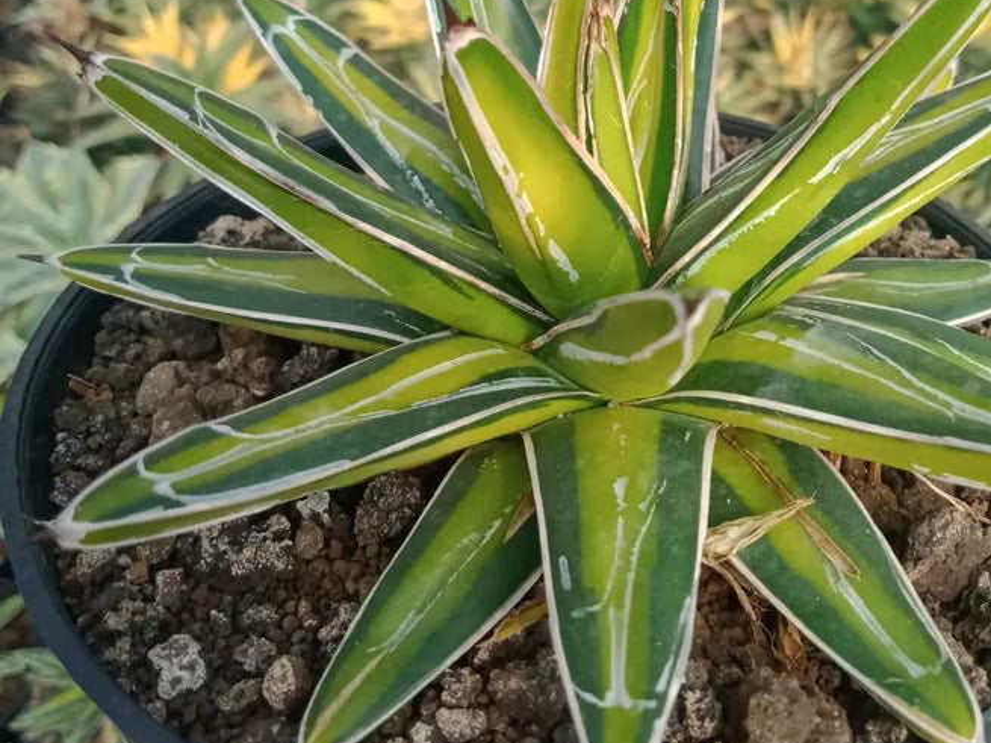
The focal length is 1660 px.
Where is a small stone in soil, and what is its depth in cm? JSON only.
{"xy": [793, 742], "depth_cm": 21.7}
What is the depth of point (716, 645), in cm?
23.5
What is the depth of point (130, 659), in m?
0.233
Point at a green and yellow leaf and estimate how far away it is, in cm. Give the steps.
Position in the image: (324, 439)
Edges: (52, 525), (546, 366)
Span in pixels = √((546 - 52)² + (525 - 366)²) = 519 px
Real span ≈ 6.7 cm
Distance = focal length · real span / span in pixels = 1660 · 6.7 / 519 = 21.4 cm
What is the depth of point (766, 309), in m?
0.233
